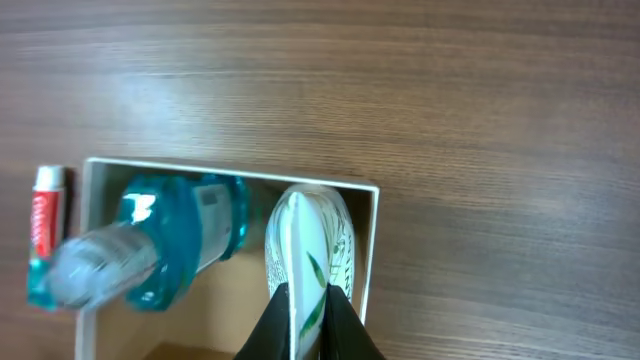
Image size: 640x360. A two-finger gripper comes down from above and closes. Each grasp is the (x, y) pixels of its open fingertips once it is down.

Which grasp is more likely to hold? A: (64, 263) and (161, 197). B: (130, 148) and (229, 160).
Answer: A

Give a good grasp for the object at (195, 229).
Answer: [[77, 192], [193, 290]]

